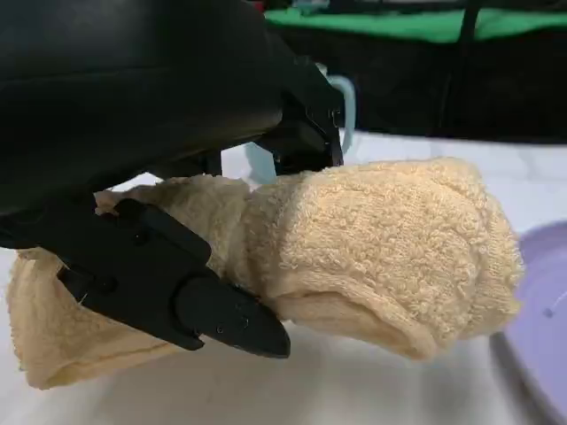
I'd like the distance from the camera to the spot at 153,412.
Answer:
14.8 centimeters
How much distance lies between the spot at 338,52 and the spot at 289,392, point to point?
Answer:
84.4 centimeters
Which is at less depth: the spot at 472,140 or the spot at 383,127?
Answer:
the spot at 472,140
